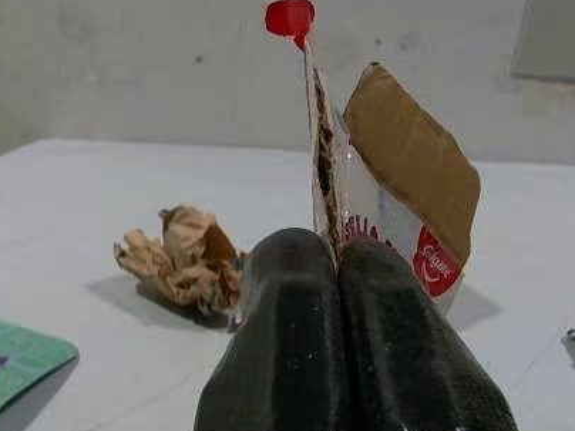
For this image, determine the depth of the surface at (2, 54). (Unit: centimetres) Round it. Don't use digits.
eighty-two centimetres

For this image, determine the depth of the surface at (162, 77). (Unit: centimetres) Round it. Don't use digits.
eighty-three centimetres

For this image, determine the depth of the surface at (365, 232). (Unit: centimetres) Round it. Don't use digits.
sixteen centimetres

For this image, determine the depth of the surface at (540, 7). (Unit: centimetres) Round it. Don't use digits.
seventy-seven centimetres

